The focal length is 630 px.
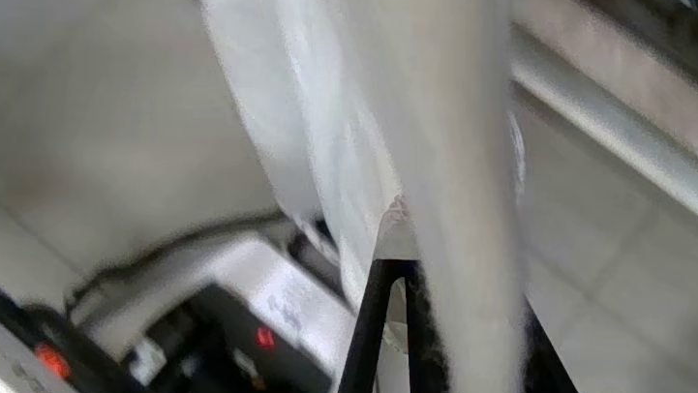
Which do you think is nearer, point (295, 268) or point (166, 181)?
point (295, 268)

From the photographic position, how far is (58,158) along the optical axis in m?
1.402

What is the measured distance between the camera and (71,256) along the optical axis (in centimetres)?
135.5

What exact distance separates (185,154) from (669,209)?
99.1cm

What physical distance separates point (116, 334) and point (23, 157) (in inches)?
23.60

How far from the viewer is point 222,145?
1.372 metres

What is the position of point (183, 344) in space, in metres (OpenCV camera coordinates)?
(-0.260, 0.233, 0.993)

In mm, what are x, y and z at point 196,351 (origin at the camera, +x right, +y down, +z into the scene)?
(-239, 243, 983)

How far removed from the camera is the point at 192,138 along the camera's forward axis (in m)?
1.381

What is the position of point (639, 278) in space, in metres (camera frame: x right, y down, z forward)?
(0.553, 0.155, 1.165)

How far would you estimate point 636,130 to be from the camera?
1118mm

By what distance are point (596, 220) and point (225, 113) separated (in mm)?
797

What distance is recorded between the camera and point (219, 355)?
3.220 feet

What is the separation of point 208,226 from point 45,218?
1.174 feet

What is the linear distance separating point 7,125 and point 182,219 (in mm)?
453

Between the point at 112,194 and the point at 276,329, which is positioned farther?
the point at 112,194

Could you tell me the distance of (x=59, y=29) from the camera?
1.465m

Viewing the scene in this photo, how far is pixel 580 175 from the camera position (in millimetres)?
1220

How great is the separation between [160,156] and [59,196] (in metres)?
0.233

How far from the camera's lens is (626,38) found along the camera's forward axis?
3.313 ft

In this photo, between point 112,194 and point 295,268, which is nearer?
point 295,268
